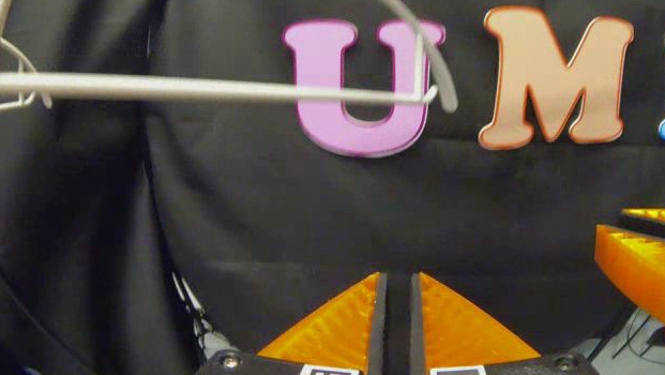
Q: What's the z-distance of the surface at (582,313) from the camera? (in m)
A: 0.627 m
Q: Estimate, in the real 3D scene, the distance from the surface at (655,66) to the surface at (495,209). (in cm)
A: 45.8 cm
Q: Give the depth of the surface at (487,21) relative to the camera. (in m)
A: 0.447 m
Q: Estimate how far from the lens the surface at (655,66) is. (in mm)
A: 389 mm
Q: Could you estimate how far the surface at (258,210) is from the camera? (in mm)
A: 677 mm
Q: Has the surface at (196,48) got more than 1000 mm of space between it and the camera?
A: no
